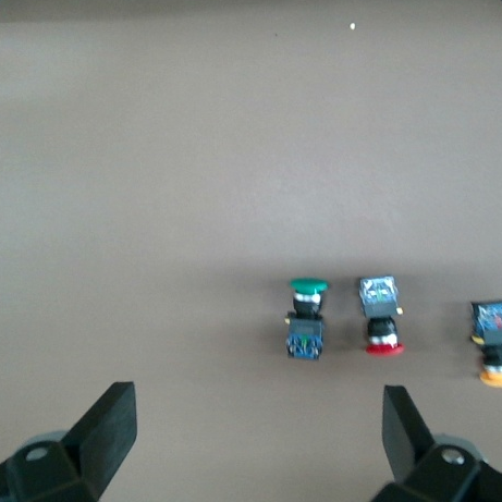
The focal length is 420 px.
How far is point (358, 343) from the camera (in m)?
0.447
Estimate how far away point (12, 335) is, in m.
0.485
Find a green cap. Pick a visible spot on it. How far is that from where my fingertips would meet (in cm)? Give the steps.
Where the fingertips would meet: pixel (263, 395), depth: about 16.4 cm
Green cap: pixel (306, 284), depth: about 42.2 cm
Ahead = object depth - fingertip depth = 42.2 - 16.4 = 25.8 cm
Right of the fingertips: about 2.6 cm
Down from the fingertips: about -1.7 cm
Distance = sqrt(ahead^2 + right^2 + down^2) = sqrt(25.8^2 + 2.6^2 + (-1.7)^2) = 26.0 cm
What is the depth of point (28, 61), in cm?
47.2
